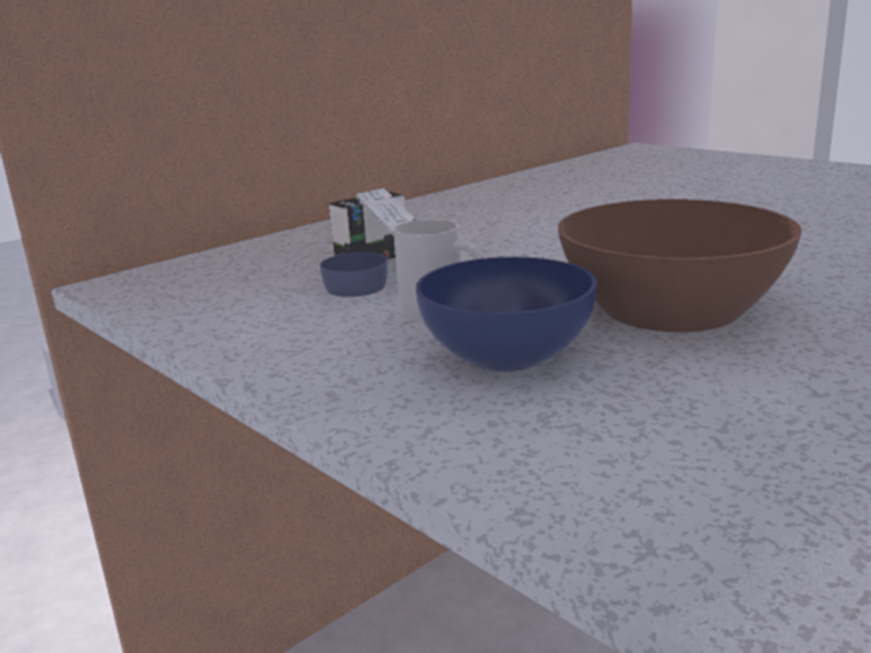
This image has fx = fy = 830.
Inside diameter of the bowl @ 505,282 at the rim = 164mm
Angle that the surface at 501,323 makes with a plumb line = 4°
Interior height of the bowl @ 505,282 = 72mm
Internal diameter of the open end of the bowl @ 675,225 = 241mm
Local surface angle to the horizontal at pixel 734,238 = 64°
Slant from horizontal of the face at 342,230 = 90°
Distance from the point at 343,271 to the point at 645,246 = 385mm
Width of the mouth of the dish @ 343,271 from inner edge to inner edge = 82mm
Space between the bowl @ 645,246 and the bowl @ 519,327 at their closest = 16mm
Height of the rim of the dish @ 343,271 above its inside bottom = 26mm
